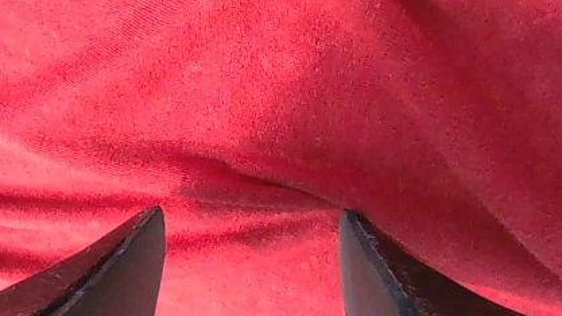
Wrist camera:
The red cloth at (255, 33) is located 5.2 centimetres from the end effector's fingertips.
